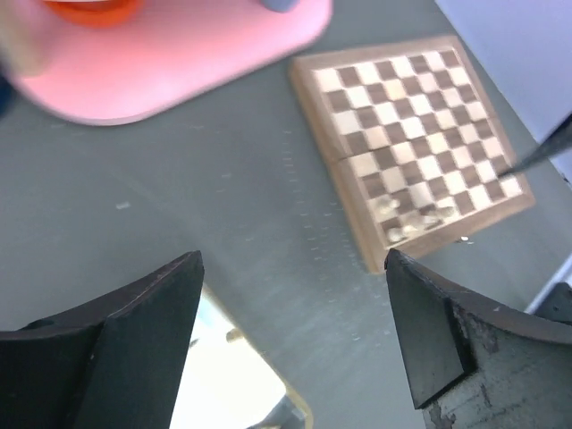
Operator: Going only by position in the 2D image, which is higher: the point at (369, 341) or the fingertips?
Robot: the fingertips
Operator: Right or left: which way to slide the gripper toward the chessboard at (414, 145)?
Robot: right
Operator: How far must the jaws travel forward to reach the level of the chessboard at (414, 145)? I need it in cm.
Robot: 29.0 centimeters
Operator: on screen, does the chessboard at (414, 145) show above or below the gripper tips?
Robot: above
